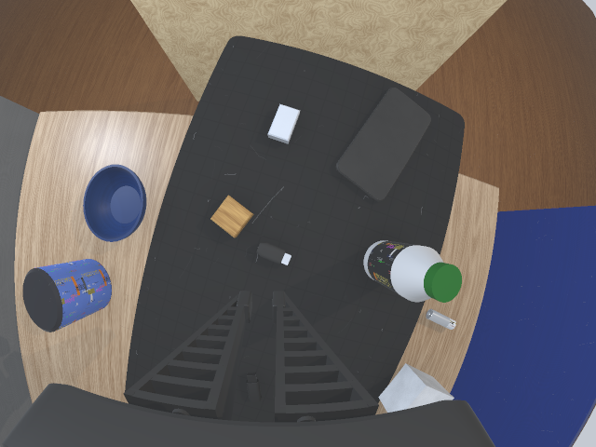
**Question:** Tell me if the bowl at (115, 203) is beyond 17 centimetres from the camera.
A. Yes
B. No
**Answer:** A

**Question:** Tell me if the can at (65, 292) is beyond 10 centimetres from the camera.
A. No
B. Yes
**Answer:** B

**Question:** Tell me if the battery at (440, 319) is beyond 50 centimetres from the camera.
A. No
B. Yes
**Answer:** A

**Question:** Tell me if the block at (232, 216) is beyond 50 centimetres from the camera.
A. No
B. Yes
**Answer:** A

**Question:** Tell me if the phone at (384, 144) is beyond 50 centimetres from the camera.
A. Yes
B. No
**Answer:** B

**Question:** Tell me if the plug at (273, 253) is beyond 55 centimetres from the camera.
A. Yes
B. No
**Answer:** B

